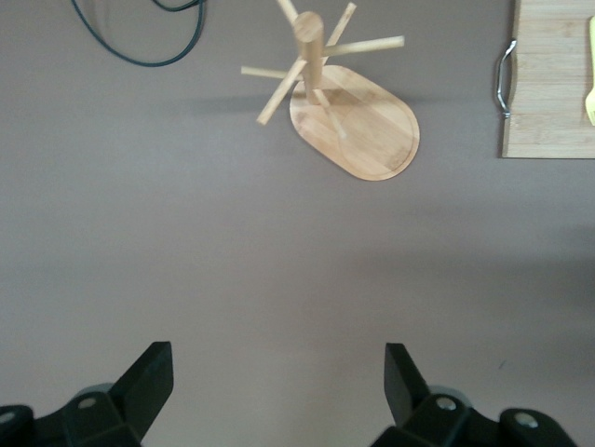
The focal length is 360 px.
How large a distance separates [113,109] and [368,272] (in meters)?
0.510

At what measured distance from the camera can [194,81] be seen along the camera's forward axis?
591mm

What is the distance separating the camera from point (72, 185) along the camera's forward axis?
625 millimetres

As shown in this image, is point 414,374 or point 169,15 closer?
point 414,374

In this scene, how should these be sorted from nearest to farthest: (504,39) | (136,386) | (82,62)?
(136,386)
(504,39)
(82,62)

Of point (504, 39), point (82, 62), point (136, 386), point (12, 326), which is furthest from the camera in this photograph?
point (12, 326)

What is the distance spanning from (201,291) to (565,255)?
62.4 cm

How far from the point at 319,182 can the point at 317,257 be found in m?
0.127

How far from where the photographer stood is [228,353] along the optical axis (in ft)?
2.135

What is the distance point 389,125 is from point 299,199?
0.188 m

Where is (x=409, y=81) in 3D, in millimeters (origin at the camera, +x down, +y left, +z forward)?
(-226, -178, 572)

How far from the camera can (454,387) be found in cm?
63.6

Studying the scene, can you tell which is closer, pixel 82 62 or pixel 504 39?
pixel 504 39

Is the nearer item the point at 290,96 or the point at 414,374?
the point at 414,374

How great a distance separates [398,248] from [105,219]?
0.508 metres

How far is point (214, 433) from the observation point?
2.212ft

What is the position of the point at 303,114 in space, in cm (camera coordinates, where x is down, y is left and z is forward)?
(-17.5, -0.9, 57.9)

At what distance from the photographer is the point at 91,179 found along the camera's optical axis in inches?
24.48

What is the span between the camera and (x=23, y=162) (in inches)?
24.56

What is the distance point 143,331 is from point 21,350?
24.0cm

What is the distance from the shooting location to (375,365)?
2.095 ft

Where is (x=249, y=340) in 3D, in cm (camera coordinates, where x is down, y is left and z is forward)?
(21.0, 8.7, 64.5)

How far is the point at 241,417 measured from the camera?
2.188ft
